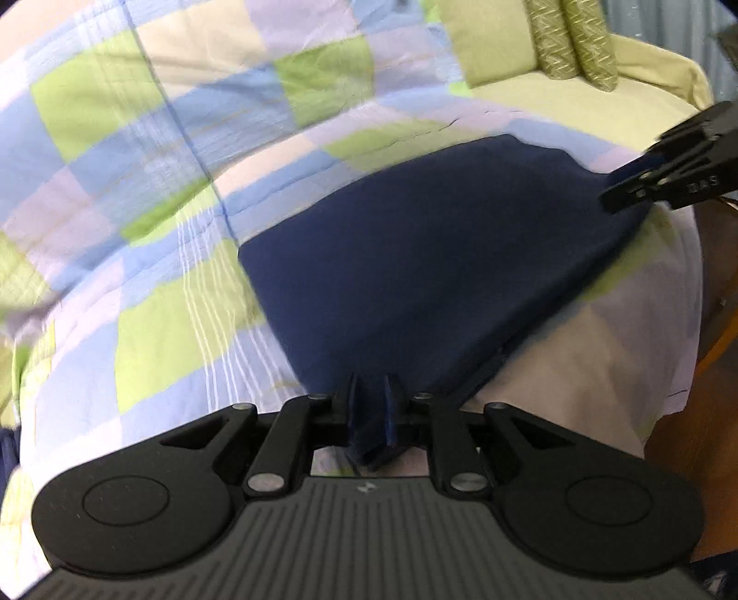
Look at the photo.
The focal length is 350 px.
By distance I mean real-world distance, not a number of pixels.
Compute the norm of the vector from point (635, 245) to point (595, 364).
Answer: 12.8 centimeters
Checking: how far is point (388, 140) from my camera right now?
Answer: 47.0 centimeters
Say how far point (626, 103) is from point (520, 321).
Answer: 87.1 centimeters
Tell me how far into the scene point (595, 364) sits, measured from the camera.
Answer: 18.0 centimeters
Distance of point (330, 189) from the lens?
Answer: 39.6 centimeters
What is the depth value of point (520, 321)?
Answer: 19.3 centimeters
